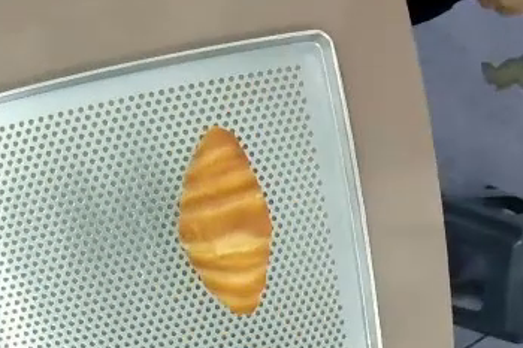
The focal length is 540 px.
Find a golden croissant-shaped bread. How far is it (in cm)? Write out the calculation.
Pixel: (226, 229)
Edges: (225, 129), (225, 303)
Span in pixels = 303 - 129 = 174 px
Actual span ≈ 13.4 cm
Distance from the camera = focal length × actual span / span in pixels = 540 × 13.4 / 174 = 41.6 cm
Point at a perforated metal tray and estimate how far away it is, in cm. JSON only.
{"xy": [23, 205], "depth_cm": 42.2}
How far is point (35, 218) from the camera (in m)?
0.424
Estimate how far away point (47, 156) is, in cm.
42.0
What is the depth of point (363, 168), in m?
0.447
